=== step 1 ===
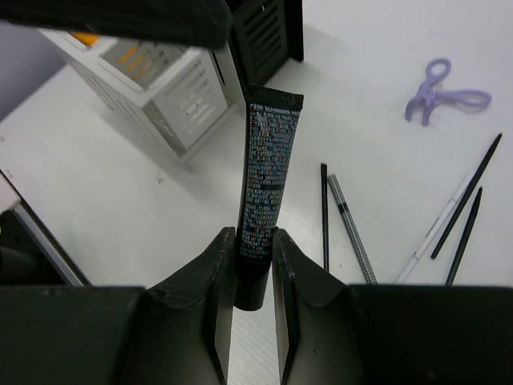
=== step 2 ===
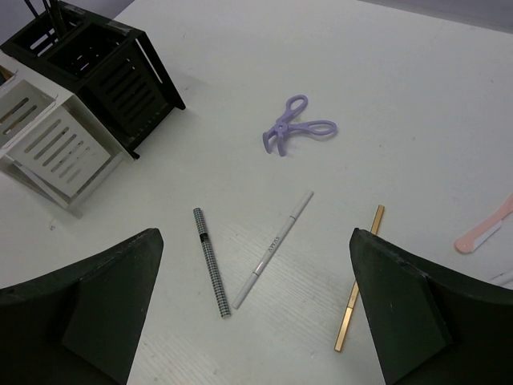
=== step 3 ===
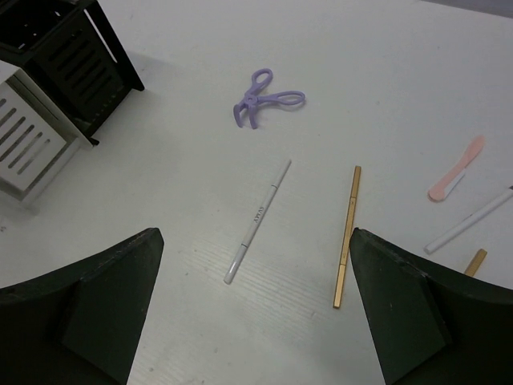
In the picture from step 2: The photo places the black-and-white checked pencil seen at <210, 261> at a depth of 0.34m.
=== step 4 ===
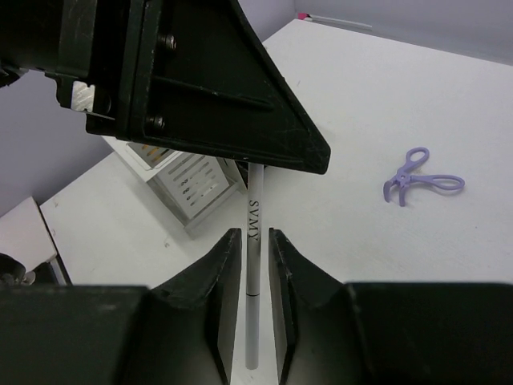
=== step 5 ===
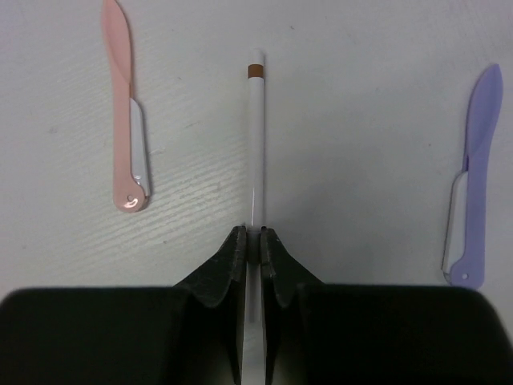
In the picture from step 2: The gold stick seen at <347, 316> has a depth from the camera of 0.29m.
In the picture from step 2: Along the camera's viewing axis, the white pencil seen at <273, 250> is 0.34m out.
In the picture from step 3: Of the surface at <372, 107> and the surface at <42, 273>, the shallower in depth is the surface at <42, 273>.
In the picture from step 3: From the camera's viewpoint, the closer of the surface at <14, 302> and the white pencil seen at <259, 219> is the surface at <14, 302>.
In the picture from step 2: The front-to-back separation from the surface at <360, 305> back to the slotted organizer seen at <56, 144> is 0.05m.
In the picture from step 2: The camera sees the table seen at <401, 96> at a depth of 0.40m.
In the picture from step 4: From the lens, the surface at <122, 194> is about 0.54m away.
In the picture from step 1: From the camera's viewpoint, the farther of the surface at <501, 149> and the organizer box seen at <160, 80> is the surface at <501, 149>.
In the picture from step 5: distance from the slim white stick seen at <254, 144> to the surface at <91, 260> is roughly 0.10m
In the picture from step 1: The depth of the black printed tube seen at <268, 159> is 0.13m.
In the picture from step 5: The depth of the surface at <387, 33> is 0.15m.
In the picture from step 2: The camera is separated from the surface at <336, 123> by 0.40m.
